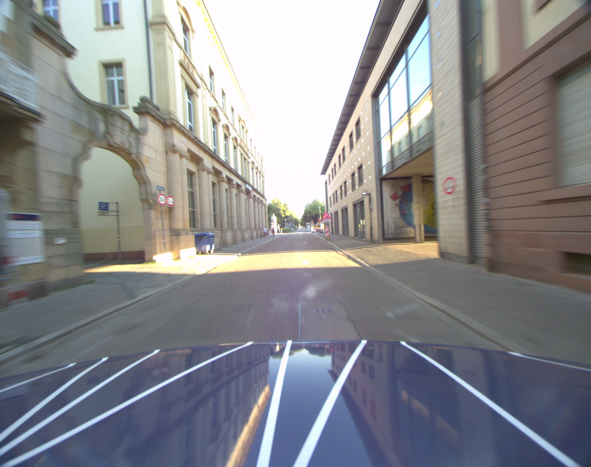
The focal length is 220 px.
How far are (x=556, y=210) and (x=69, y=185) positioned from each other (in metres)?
11.9

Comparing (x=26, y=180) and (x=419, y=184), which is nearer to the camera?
(x=26, y=180)

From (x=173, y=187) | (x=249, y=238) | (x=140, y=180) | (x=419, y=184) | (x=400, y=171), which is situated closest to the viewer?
(x=140, y=180)

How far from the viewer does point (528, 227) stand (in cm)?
481

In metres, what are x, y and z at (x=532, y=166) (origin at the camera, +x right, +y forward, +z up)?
(4.84, 4.63, 1.37)

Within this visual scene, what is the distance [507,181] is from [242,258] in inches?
460

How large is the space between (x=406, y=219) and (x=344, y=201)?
10.9m

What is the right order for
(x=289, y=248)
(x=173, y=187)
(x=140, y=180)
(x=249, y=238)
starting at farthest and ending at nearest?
(x=249, y=238) > (x=289, y=248) > (x=173, y=187) > (x=140, y=180)

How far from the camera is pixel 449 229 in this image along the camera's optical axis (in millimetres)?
7329

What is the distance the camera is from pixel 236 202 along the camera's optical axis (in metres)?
21.8

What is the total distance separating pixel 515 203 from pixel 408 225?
30.7 feet

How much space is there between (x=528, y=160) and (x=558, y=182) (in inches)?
26.5

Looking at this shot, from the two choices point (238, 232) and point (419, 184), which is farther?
point (238, 232)

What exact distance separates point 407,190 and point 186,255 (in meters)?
13.7

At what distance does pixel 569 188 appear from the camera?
425cm

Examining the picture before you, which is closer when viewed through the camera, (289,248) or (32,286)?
(32,286)

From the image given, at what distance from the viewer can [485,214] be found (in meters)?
5.63

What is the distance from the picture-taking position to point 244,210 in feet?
81.2

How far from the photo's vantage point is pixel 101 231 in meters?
11.3

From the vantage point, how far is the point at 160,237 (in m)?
10.4

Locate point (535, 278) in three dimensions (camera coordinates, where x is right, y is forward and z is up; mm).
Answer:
(4923, 4677, -912)

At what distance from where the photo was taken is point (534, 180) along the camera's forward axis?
4.60m

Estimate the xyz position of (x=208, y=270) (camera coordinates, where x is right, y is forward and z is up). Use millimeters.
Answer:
(-3836, 9599, -1605)
